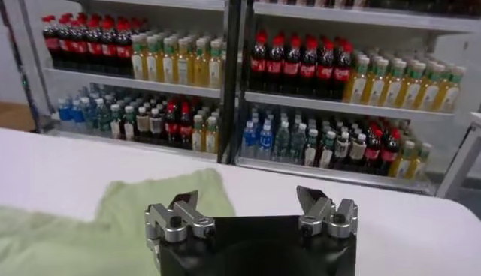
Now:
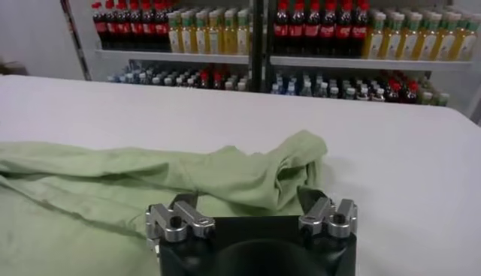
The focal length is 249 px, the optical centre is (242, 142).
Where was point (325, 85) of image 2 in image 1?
[304, 126]
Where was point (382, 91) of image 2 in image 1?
[363, 137]
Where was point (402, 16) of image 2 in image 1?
[386, 61]
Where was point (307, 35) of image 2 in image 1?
[286, 73]
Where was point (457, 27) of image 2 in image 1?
[440, 78]
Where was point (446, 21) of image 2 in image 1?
[430, 71]
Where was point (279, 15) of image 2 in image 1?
[257, 49]
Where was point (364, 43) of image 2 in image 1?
[346, 86]
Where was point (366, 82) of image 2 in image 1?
[347, 125]
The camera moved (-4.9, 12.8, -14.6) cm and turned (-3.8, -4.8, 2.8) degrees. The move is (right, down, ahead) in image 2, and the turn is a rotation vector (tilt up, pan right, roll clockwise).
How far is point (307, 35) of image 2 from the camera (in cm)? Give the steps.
In image 1: (286, 73)
Lens distortion: small
Corrected for the turn = (286, 73) rotated by (3.8, 4.8, -2.8) degrees = (305, 51)
Disparity in y = 51 - 35 = 16 px
Pixels from centre = 51 - 142 = -91 px
Depth = (focal length * move down - pixels from centre * move ahead) / disparity = (249 * 12.8 - (-91) * (-14.6)) / 16 = (3187.2 - 1328.6) / 16 = 1858.6 / 16 = 116.2 cm
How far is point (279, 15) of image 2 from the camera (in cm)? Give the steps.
In image 1: (257, 49)
Lens distortion: small
Corrected for the turn = (257, 49) rotated by (3.8, 4.8, -2.8) degrees = (274, 28)
Disparity in y = 28 - 15 = 13 px
Pixels from centre = 28 - 142 = -114 px
Depth = (focal length * move down - pixels from centre * move ahead) / disparity = (249 * 12.8 - (-114) * (-14.6)) / 13 = (3187.2 - 1664.4) / 13 = 1522.8 / 13 = 117.1 cm
